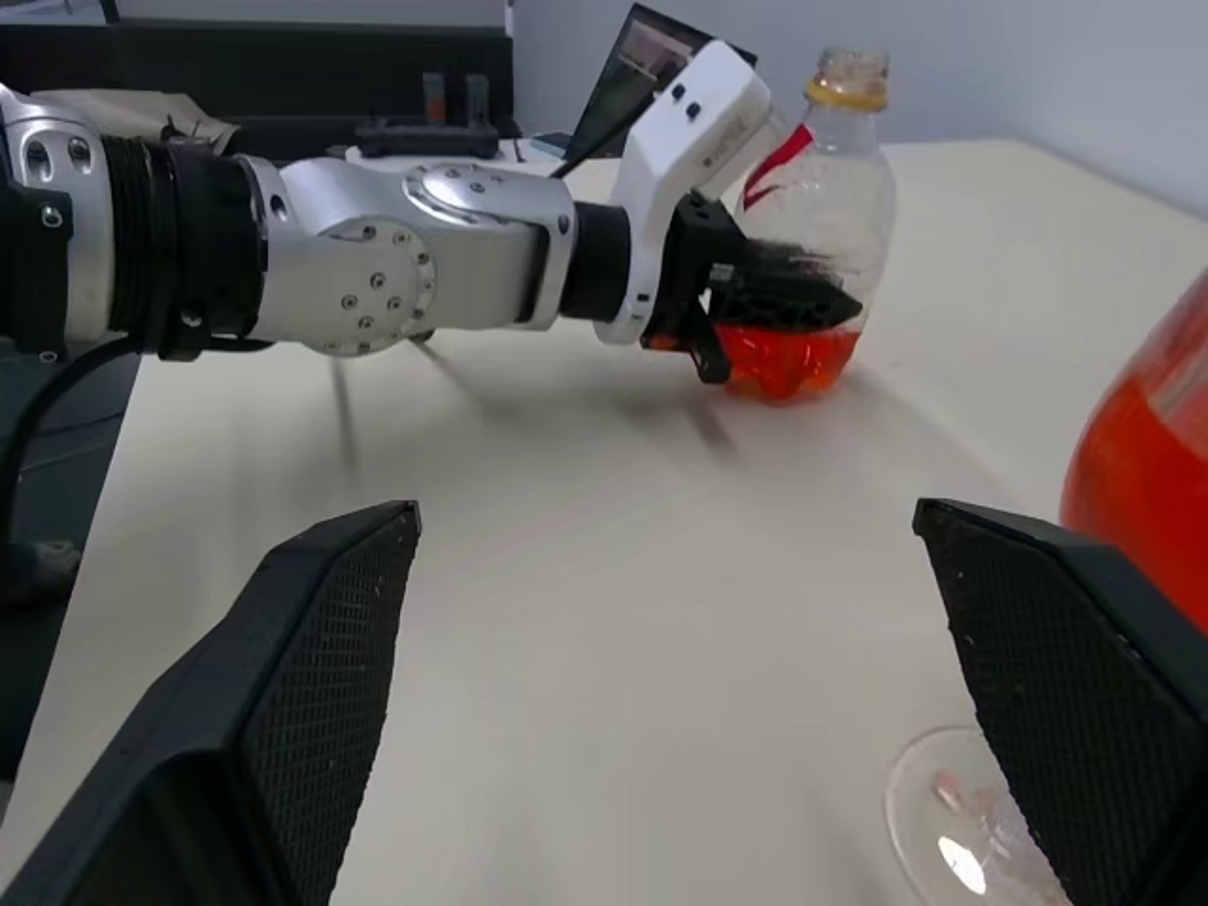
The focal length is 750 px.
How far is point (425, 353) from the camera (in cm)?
38.2
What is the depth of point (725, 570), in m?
0.282
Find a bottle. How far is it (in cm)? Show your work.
Location: (820, 197)
Edge pixels: (739, 209), (889, 239)
Apparent size = √((889 − 739)² + (239 − 209)²) = 153 px
True size ≈ 6.5 cm
Distance from the camera = focal length × true size ÷ apparent size = 750 × 6.5 ÷ 153 = 31.9 cm
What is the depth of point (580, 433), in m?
0.341
